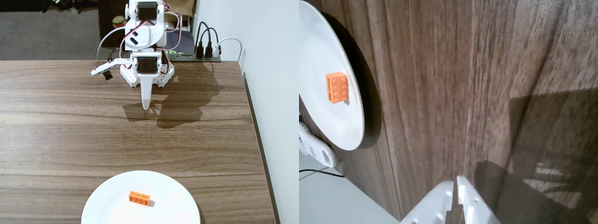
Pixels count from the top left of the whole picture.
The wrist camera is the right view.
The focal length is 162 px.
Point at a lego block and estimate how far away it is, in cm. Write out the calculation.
Position in the image: (336, 87)
Endpoints: (335, 72), (339, 102)
Size in pixels = √((339 − 335)² + (102 − 72)²) = 30 px
Real size ≈ 3.5 cm
Distance from the camera = focal length × real size / size in pixels = 162 × 3.5 / 30 = 18.9 cm
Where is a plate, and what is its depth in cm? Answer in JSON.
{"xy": [323, 51], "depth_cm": 21.6}
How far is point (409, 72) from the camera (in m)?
0.149
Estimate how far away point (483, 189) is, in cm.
15.0
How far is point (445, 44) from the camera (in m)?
0.118
